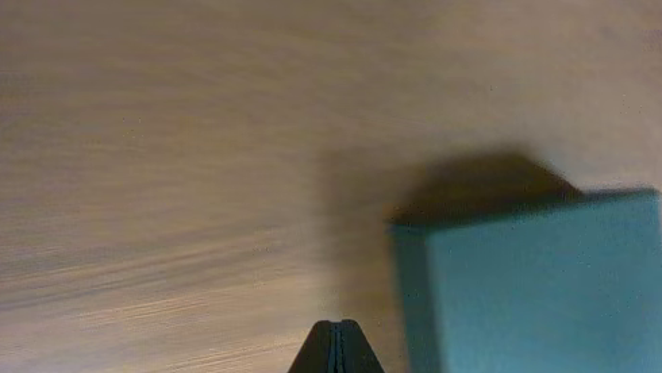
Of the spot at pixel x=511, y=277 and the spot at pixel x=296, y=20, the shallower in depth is the spot at pixel x=511, y=277.
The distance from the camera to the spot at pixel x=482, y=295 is 29.7 cm.
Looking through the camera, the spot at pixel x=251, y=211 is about 34.5 cm away.
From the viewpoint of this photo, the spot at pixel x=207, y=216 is 33.7 cm away.
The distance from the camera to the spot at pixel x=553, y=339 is 30.9 cm.
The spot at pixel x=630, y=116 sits 43.1 cm from the camera.
